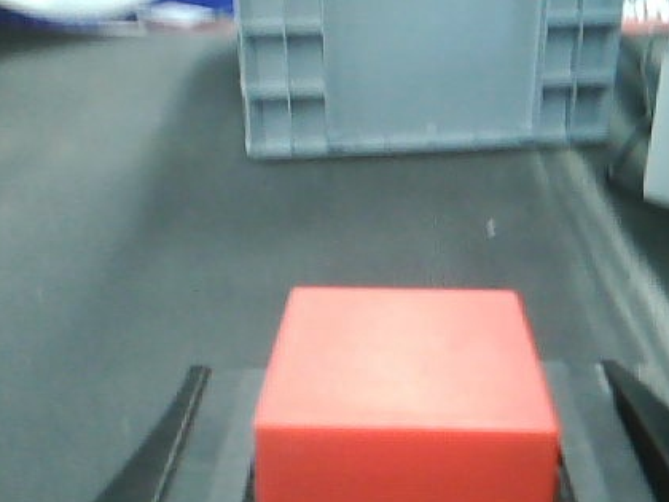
From where the camera sits, does the magnetic block located at (405, 437) lie nearer than the dark mat located at (77, 294)? (yes/no) -> Yes
Please report the distance between the lens and the point at (367, 39). Report lengths in inches. -> Approximately 30.9 inches
distance from camera to the point at (449, 107)? Report lengths in inches. -> Approximately 32.2 inches
Which is at less depth: the point at (445, 403) or the point at (40, 225)? -> The point at (445, 403)
